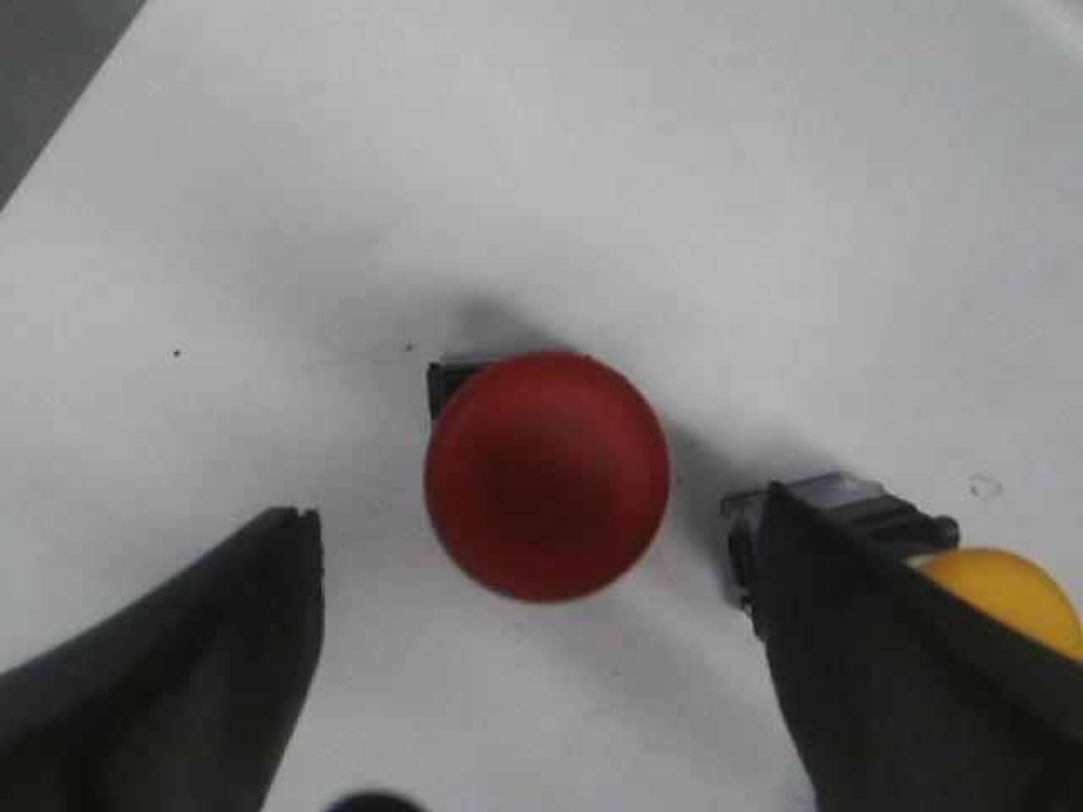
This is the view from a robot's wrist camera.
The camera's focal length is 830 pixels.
How far should the jaws open to grab the red button near (x=544, y=472)? Answer in cm. Roughly is fine. Number only.

4

If you measured straight from the yellow button near (x=1016, y=601) to the red button near (x=544, y=472) with a ruler, what would you get? Answer in cm. Roughly is fine. Number only.

8

